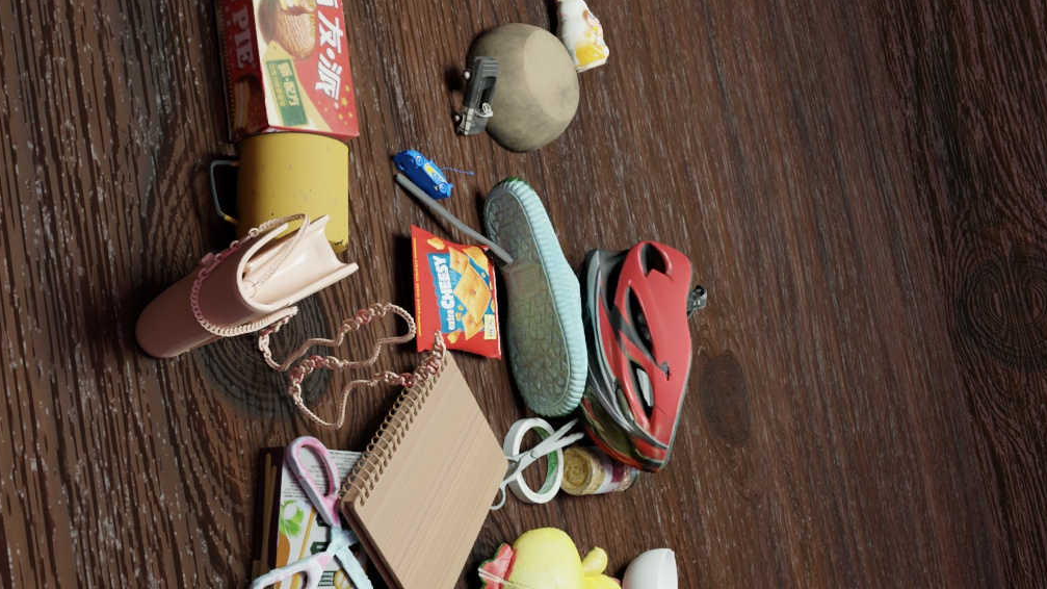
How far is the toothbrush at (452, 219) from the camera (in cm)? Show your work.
Edges: (394, 176), (512, 264)
Real size across the view ≈ 16.1 cm
Size in pixels = √((512 - 394)² + (264 - 176)²) = 147 px
Focal length ≈ 950 px
Depth = focal length · real size / size in pixels = 950 · 16.1 / 147 = 104.0 cm
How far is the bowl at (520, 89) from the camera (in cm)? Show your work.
Edges: (524, 23), (524, 152)
Real size across the view ≈ 16.0 cm
Size in pixels = 152 - 23 = 129 px
Depth = focal length · real size / size in pixels = 950 · 16.0 / 129 = 117.8 cm
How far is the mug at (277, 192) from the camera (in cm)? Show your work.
Edges: (211, 190), (348, 190)
Real size across the view ≈ 12.0 cm
Size in pixels = 348 - 211 = 137 px
Depth = focal length · real size / size in pixels = 950 · 12.0 / 137 = 83.2 cm
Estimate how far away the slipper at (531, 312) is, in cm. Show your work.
Edges: (518, 178), (561, 416)
Real size across the view ≈ 27.6 cm
Size in pixels = √((561 - 518)² + (416 - 178)²) = 242 px
Depth = focal length · real size / size in pixels = 950 · 27.6 / 242 = 108.3 cm
